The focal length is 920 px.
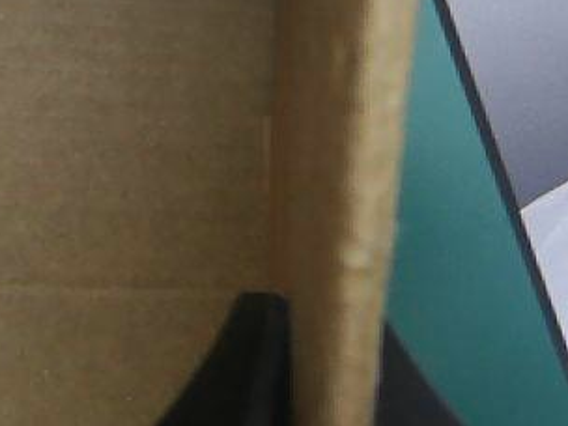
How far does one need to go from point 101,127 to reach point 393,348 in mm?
88

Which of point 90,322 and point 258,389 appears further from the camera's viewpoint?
point 90,322

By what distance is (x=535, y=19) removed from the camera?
0.367 m

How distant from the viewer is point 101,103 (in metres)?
0.171

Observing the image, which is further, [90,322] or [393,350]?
[90,322]

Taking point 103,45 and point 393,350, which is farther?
point 103,45

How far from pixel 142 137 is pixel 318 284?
0.092 metres

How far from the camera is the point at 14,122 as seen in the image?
0.559 ft

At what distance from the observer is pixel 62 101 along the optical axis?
0.170 meters

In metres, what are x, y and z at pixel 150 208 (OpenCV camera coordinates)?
(-0.025, -0.001, 0.174)

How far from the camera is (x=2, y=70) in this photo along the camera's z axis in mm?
169

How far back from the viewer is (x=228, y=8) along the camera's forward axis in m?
0.168

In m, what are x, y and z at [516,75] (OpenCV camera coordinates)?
(0.094, -0.056, 0.370)

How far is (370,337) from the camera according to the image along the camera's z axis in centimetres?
8.2

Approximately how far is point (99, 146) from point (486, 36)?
0.768 ft

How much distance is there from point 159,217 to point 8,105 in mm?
35

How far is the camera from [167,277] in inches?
6.91

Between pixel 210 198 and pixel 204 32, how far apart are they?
0.031m

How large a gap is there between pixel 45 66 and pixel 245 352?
0.088m

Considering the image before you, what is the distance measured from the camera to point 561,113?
374 mm

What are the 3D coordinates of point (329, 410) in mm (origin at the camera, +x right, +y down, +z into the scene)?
(4, 17, 84)
